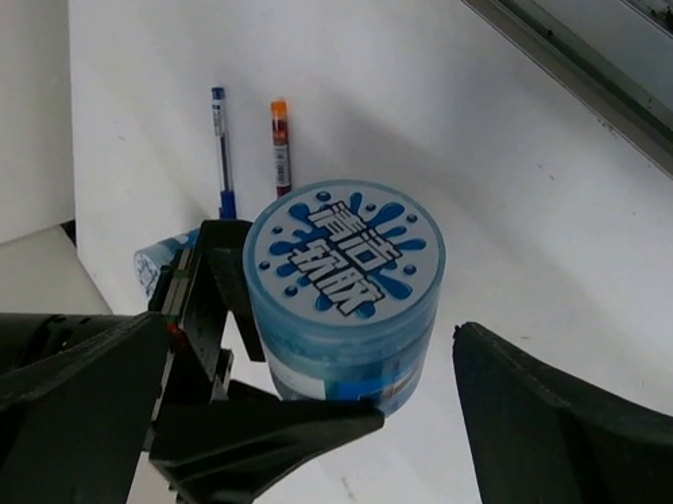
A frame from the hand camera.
Comparing the blue pen at (223,152) and the spot at (422,425), the more distant object is the blue pen at (223,152).
When the counter at (545,210) and the round blue tub at (344,287) are compared by distance to the camera, the closer is the round blue tub.
The scene depth at the red-orange pen at (281,144) is 36.7 cm.
The camera sees the spot at (405,259) at a depth of 15.7 cm.
The depth offset of the spot at (37,51) relative to the spot at (174,372) is 41.4 cm.
Looking through the camera, the spot at (316,99) is about 33.6 cm away.
